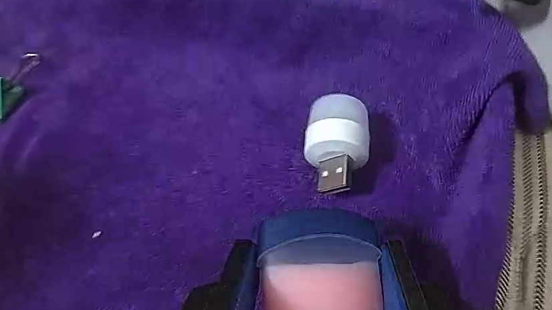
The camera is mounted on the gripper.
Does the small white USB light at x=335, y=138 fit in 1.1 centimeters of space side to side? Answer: No.
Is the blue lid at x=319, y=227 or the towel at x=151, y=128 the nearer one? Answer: The blue lid.
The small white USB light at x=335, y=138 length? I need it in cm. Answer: 3.6 centimeters.
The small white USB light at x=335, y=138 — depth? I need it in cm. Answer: 14.1 centimeters.
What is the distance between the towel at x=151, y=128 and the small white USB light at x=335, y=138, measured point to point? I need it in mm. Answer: 86 millimeters.
